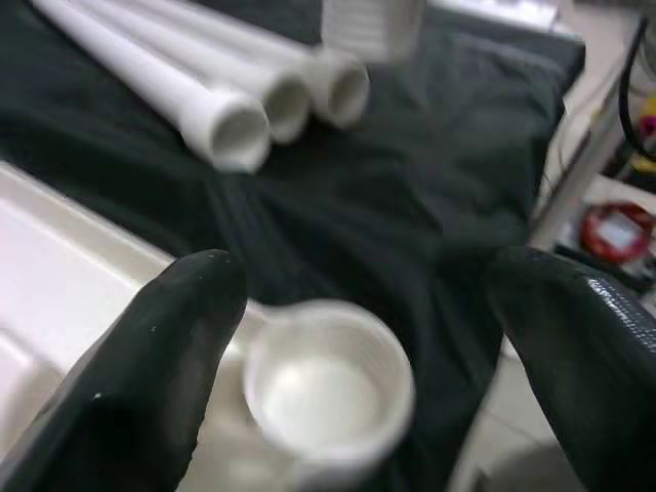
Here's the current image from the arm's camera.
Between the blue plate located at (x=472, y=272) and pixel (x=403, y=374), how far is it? not in frame
Who's farther from the camera here, pixel (x=349, y=194) or the round leg socket? pixel (x=349, y=194)
how much deeper in the frame is pixel (x=455, y=132) than pixel (x=295, y=279) 4.2 inches
